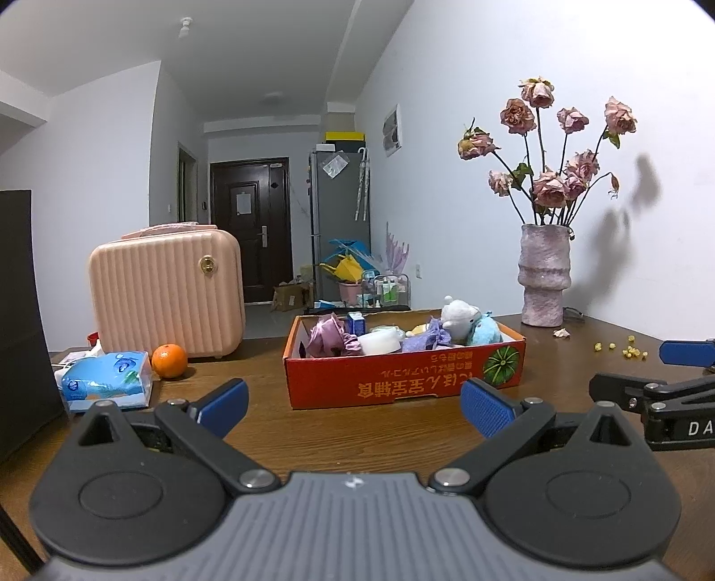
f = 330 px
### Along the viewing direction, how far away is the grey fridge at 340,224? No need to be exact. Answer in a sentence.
It's about 10 feet away.

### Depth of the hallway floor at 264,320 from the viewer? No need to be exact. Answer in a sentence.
It's roughly 13 feet from the lens.

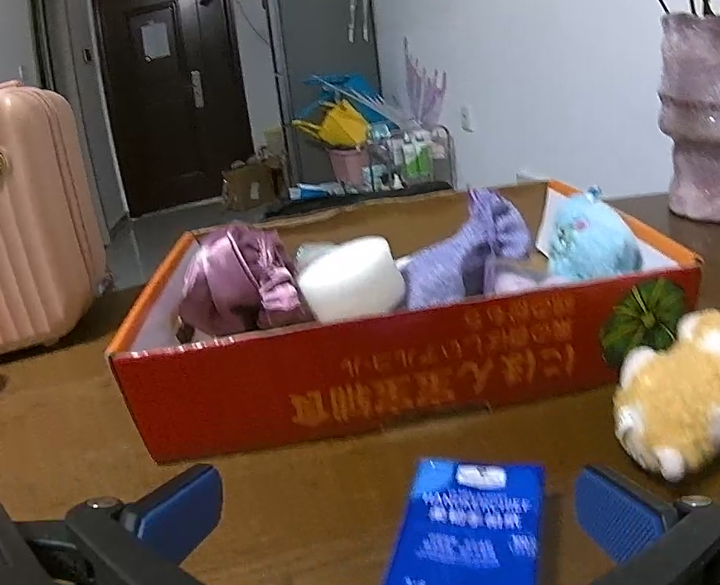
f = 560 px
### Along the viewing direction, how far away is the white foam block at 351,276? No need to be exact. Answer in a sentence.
It's about 1 foot away.

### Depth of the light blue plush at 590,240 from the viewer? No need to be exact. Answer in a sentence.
It's roughly 1 foot from the lens.

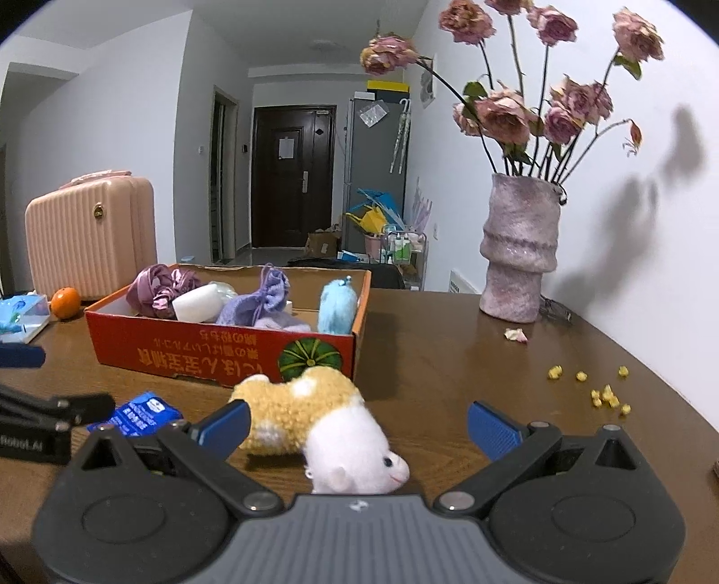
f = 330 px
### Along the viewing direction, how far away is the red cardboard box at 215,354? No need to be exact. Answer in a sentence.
It's about 1 foot away.

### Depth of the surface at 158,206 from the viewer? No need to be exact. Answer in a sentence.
It's roughly 8 feet from the lens.

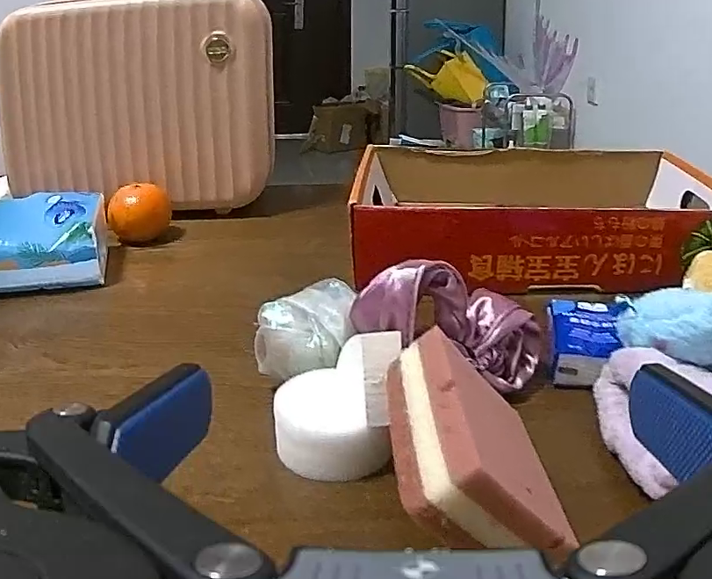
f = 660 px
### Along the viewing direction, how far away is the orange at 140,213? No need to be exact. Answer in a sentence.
It's about 2 feet away.

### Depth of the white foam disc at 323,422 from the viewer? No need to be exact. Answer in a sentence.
It's roughly 1 foot from the lens.

